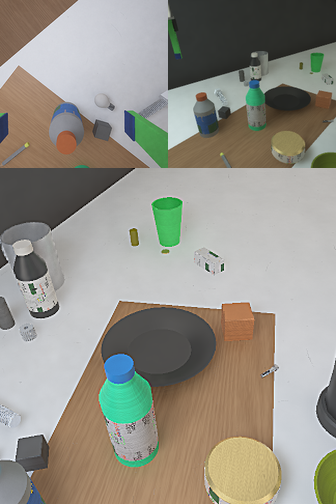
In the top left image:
Does reaching the block mean moving the hand left or right?
A. right B. left
Answer:
A
Does the direction the gripper faces take it within 0.04m of the bulb?
A. Yes B. No
Answer:
B
Is my end effector aligned on the bottle at [66, 128] inside 0.027m?
A. No B. Yes
Answer:
A
